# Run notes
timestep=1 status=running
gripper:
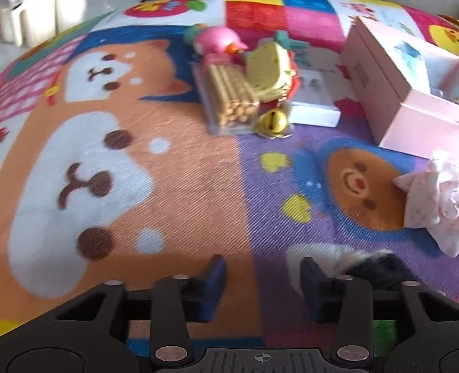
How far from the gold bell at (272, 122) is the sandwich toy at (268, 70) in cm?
approx. 5.4 centimetres
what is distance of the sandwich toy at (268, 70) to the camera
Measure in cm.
approx. 25.4 centimetres
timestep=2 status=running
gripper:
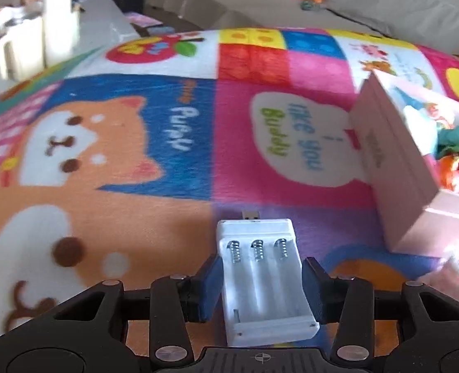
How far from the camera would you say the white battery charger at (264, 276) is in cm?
approx. 15.2 centimetres
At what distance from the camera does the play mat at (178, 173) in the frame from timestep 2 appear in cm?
approx. 23.2 centimetres
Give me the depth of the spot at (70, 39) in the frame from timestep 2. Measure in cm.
approx. 55.8 centimetres
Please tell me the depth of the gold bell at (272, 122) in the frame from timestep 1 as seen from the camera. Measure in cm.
approx. 23.6 centimetres
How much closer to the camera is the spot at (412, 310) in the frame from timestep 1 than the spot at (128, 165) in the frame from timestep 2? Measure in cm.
16.0 centimetres
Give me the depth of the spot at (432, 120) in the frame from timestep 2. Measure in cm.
approx. 22.3 centimetres
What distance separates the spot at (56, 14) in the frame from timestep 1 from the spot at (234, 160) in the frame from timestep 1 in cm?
approx. 63.5 centimetres
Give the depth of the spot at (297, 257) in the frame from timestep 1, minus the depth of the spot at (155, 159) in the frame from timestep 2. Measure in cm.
-6.2 centimetres
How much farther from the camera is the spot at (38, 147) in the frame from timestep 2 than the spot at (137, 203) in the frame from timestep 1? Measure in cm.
4.7 centimetres
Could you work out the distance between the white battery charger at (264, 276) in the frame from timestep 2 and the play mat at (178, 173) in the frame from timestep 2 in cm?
approx. 11.2 centimetres
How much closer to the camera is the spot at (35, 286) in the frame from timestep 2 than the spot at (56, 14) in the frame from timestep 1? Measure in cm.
39.2 centimetres
